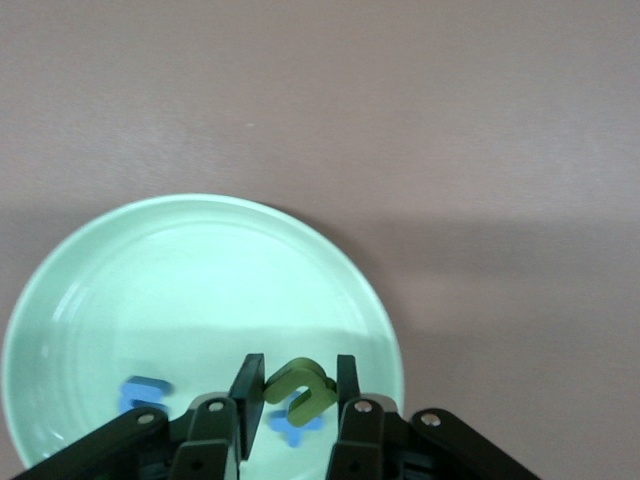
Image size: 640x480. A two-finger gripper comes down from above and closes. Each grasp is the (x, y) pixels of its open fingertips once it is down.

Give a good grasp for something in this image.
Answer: [[135, 354], [154, 415]]

